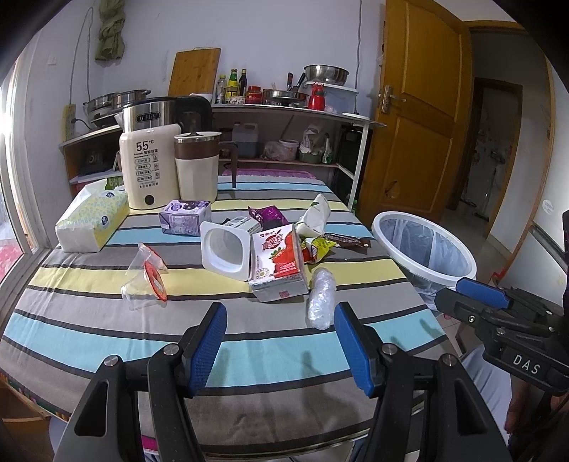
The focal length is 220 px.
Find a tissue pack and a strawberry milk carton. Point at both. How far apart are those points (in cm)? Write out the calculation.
Tissue pack: at (97, 210), depth ~ 25.6 cm
Strawberry milk carton: at (277, 276), depth ~ 19.9 cm
Offset in the image plane ~ 30.6 cm
Depth offset = 25.6 - 19.9 = 5.7 cm
Straight-line distance = sqrt(offset in the image plane**2 + depth offset**2) = sqrt(30.6**2 + 5.7**2) = 31.1 cm
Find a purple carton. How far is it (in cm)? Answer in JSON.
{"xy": [180, 217], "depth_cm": 29.2}
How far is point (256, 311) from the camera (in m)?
0.214
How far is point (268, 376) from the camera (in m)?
0.157
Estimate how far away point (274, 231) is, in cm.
24.4
